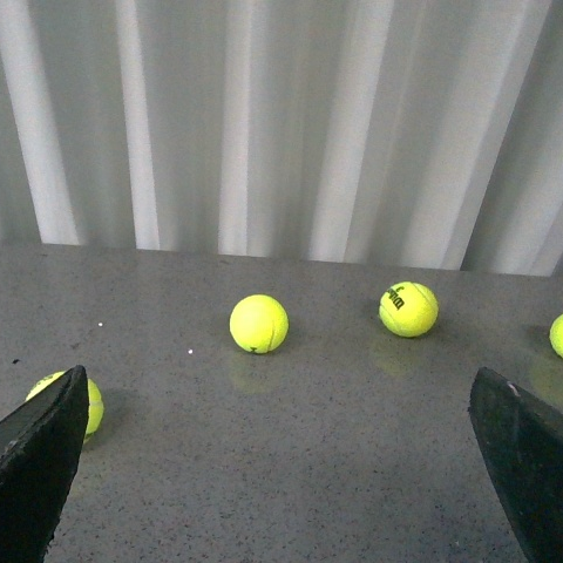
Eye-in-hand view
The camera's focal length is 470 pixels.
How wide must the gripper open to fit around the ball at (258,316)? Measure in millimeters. Something like 66 mm.
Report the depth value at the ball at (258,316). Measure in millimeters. Looks like 523 mm.
